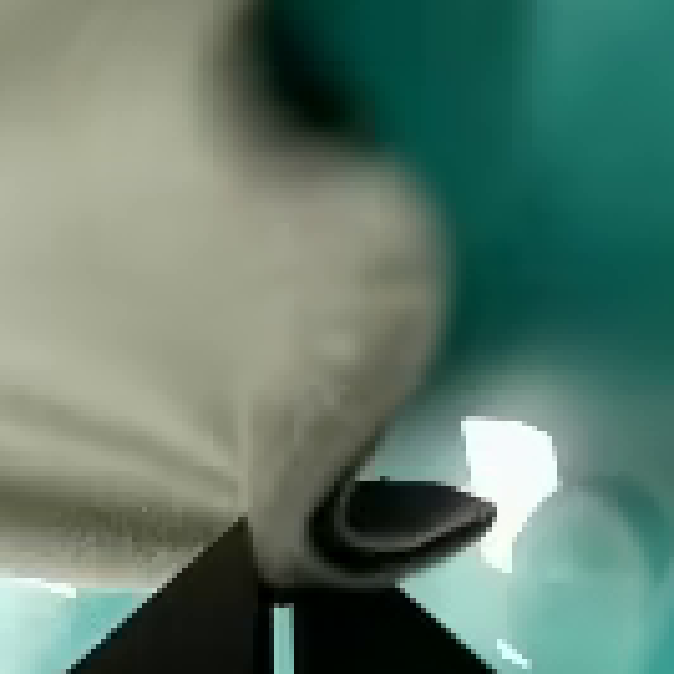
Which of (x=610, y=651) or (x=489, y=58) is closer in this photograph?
(x=489, y=58)

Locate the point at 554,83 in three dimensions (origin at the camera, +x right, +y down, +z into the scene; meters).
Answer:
(0.020, -0.024, 0.114)

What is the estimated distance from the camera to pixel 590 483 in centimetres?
14.5

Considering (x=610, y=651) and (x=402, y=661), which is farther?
(x=610, y=651)

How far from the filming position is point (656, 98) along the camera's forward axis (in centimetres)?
11.1

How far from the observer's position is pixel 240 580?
0.138 m

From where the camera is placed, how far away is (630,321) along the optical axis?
0.421ft

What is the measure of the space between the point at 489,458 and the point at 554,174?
0.043 metres

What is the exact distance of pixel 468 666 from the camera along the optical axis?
11.5cm

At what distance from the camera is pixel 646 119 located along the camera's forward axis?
11.3cm

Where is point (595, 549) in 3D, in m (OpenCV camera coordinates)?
(0.033, 0.027, 0.152)

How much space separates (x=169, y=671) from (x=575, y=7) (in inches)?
2.88

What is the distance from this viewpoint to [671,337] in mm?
128

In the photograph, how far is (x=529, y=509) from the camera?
15.2 centimetres

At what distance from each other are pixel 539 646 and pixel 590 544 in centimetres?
2.4

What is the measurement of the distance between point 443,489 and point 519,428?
15mm

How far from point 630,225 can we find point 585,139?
0.011 metres

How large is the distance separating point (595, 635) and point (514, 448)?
3.5 centimetres

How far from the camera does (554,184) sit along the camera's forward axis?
121mm

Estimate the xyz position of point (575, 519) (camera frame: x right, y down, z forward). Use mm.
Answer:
(30, 23, 150)
